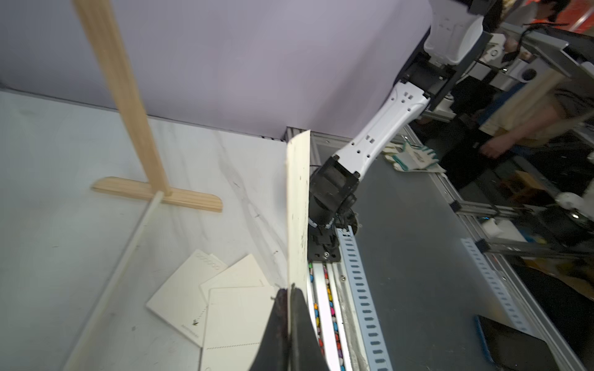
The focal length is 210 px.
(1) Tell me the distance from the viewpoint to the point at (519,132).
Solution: 1120 millimetres
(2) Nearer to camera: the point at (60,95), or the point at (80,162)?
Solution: the point at (80,162)
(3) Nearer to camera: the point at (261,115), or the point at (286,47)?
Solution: the point at (286,47)
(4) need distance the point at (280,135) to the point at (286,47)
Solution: 249 millimetres
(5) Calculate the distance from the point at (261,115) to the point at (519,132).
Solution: 1404 millimetres
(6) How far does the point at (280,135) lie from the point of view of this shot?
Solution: 698 millimetres
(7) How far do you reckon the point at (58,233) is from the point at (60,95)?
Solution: 425 millimetres
